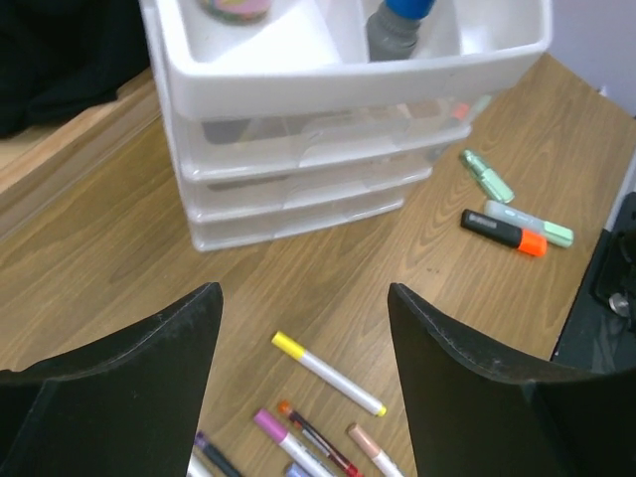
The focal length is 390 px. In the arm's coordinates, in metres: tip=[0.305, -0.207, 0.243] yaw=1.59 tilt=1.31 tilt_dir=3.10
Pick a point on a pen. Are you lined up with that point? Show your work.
Pen: at (308, 429)
Spot straight below the gripper: (257, 366)
Offset right in the picture ≈ 0.046 m
Offset up in the picture ≈ -0.052 m
Picture right, in the arm's axes = (cos(yaw), sin(yaw)) = (cos(1.59), sin(1.59)) = (-0.019, 1.000)
Picture up, in the arm's axes = (-sin(yaw), cos(yaw)) = (-1.000, -0.019)
Move = offset right × picture right + offset up × picture up = 0.046 × (-0.019, 1.000) + (-0.052) × (-1.000, -0.019) = (0.051, 0.047) m
Target = tip + move = (0.305, -0.207) + (0.051, 0.047) = (0.356, -0.160) m
Distance to move = √(0.051² + 0.047²) = 0.069 m
Lined up (within 0.02 m)? 0.069 ≥ 0.02, so no
